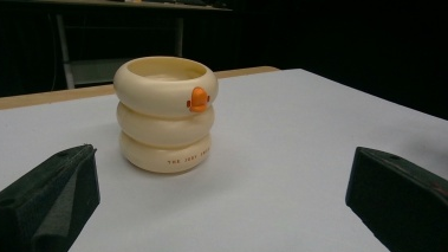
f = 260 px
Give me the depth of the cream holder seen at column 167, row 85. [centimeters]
21.8 cm.

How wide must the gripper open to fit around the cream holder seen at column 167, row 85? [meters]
0.094 m.

